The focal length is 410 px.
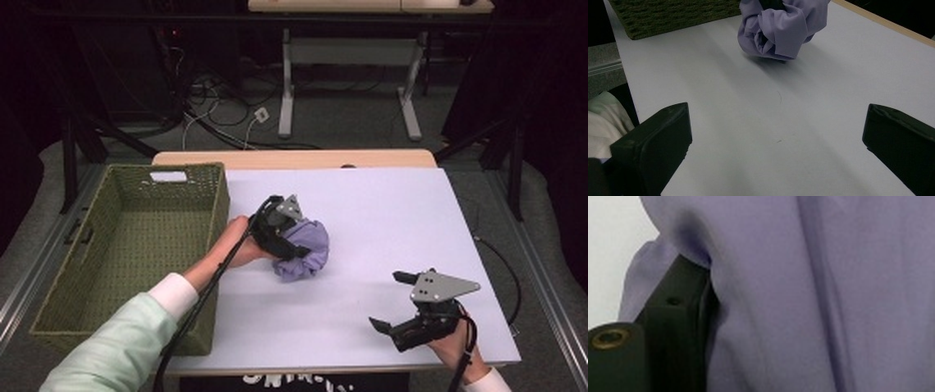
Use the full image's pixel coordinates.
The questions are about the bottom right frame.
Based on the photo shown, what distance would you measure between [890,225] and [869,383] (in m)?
0.03

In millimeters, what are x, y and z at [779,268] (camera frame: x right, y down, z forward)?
(4, -5, 78)

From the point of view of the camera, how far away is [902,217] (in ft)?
0.25

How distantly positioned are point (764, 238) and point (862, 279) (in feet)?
0.07

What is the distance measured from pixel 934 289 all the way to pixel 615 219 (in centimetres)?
17.8

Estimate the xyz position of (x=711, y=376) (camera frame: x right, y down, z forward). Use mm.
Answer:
(-10, 16, 84)

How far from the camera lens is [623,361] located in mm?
69

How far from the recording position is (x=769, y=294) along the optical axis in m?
0.08

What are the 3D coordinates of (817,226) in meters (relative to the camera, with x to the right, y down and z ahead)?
(0.011, -0.013, 0.078)

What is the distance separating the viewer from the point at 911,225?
7.8 cm

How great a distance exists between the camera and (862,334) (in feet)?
0.24

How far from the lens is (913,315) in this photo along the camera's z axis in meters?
0.07

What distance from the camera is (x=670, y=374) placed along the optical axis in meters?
0.08

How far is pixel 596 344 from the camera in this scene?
7.4 centimetres

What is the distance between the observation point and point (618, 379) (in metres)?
0.07

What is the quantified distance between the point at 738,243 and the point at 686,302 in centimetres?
1.5

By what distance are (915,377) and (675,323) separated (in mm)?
46

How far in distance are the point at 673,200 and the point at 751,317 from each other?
0.03m
